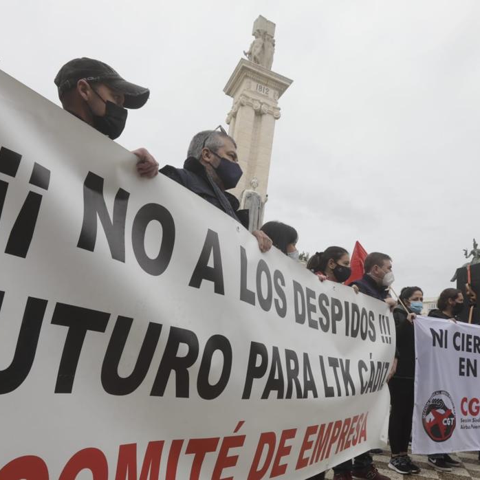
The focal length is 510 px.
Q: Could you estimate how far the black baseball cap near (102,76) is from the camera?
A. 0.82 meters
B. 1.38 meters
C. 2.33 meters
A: B. 1.38 meters
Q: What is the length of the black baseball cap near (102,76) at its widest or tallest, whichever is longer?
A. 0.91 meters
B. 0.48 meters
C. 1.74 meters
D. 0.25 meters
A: D. 0.25 meters
